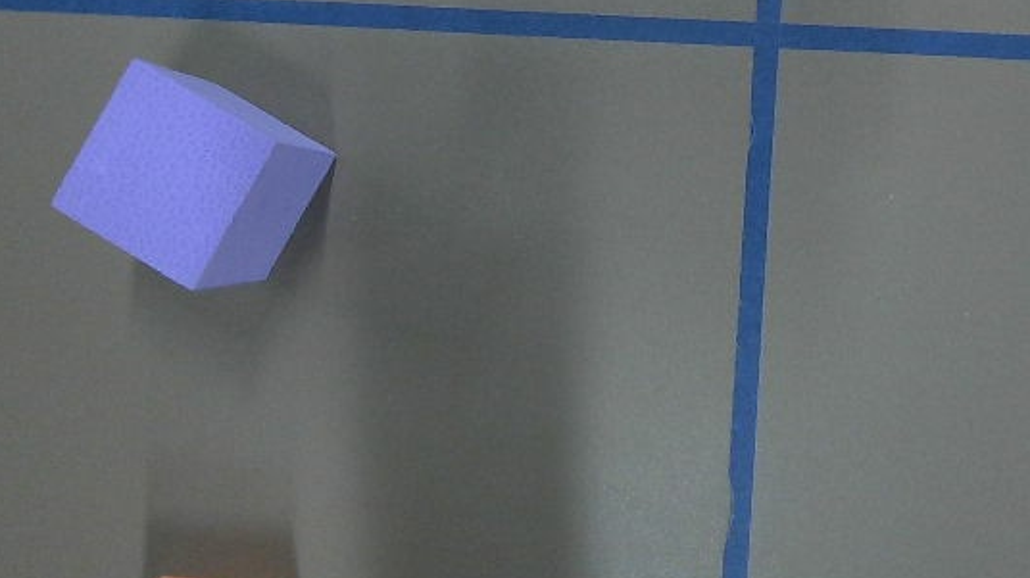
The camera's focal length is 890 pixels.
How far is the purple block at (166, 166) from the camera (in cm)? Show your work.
True span ≈ 8.1 cm
Endpoints: (94, 125), (289, 236)
Span in the image = √((289 - 94)² + (236 - 125)²) = 224 px
Distance = focal length · true span / span in the image = 890 · 8.1 / 224 = 32.2 cm
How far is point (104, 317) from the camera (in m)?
0.374
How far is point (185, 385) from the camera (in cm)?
37.2
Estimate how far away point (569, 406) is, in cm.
36.5
